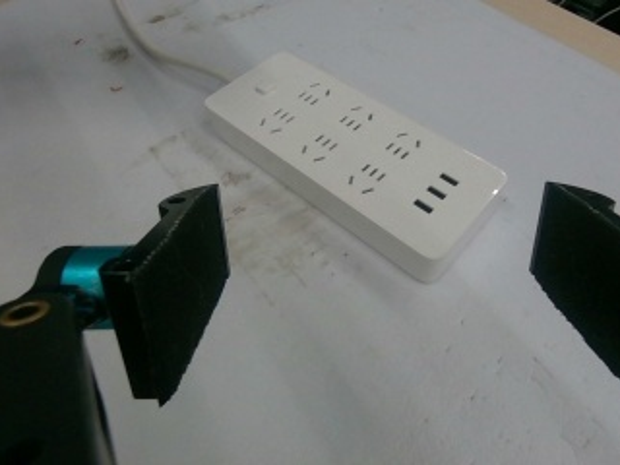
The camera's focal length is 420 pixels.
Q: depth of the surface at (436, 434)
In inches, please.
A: 8.1
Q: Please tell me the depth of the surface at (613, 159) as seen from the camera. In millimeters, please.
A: 293
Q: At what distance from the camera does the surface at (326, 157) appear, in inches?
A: 11.0
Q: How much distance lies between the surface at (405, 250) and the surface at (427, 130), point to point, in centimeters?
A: 9.5
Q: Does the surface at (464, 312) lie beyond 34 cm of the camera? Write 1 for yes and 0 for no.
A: 0
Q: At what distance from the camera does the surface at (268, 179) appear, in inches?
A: 12.3
